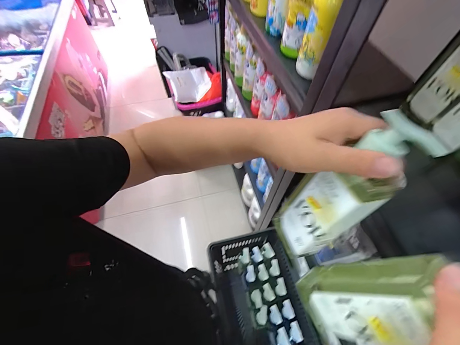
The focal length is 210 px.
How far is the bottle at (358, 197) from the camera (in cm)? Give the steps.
Opposite edges: (282, 241), (424, 129)
Real size ≈ 21.3 cm
Size in the image = √((424 − 282)² + (241 − 129)²) = 181 px
Depth = focal length × real size ÷ size in the image = 210 × 21.3 ÷ 181 = 24.7 cm
